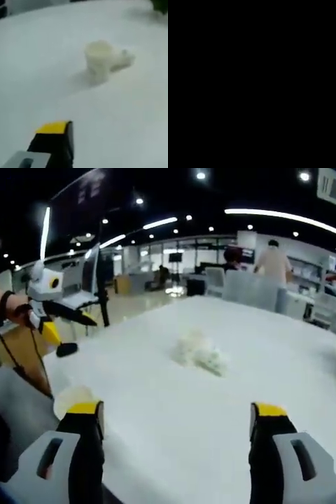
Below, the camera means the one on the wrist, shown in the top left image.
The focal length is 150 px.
### Which one is deeper in the image, pixel x=68, y=19 or the upright cup @ x=98, y=60?
pixel x=68, y=19

### Looking at this photo, what's the depth of pixel x=64, y=16?
Estimated at 0.786 m.

### What's the range from the camera to pixel x=124, y=77?
Approximately 0.389 m.

